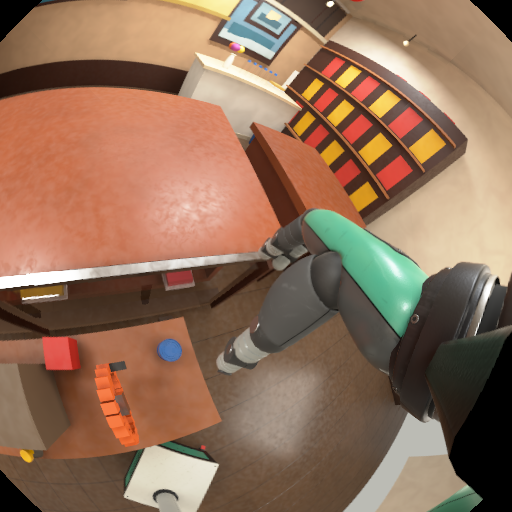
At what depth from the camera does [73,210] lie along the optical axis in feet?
1.555

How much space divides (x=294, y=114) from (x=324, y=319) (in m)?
3.972

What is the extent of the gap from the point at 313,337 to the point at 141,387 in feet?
6.234

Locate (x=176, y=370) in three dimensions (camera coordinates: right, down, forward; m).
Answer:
(-0.256, 0.369, 0.540)

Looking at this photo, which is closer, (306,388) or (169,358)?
(169,358)

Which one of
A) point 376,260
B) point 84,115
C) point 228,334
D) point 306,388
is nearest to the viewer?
point 376,260

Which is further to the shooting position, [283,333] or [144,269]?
[144,269]

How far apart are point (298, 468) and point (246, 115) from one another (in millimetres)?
4749

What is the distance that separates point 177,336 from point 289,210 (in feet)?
3.880

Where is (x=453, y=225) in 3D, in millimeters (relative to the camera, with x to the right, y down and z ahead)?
(2646, -409, 1738)

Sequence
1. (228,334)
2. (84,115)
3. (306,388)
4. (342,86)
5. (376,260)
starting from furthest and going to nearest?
(342,86) > (306,388) > (228,334) > (84,115) > (376,260)

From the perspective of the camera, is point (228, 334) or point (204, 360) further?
point (228, 334)

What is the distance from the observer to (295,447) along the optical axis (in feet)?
4.136

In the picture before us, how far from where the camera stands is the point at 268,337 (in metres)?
0.114

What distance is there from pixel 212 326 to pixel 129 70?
4.515 metres

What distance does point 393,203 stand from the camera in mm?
2231

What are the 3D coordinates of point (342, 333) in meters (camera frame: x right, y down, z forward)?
(1.112, 0.997, 2.289)

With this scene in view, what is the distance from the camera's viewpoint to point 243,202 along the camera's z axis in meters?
0.940

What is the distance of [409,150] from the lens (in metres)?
1.707

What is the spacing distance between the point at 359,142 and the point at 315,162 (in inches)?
42.23

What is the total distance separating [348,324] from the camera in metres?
0.077

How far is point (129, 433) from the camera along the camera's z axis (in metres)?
0.226

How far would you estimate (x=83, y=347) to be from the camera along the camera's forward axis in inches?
15.93
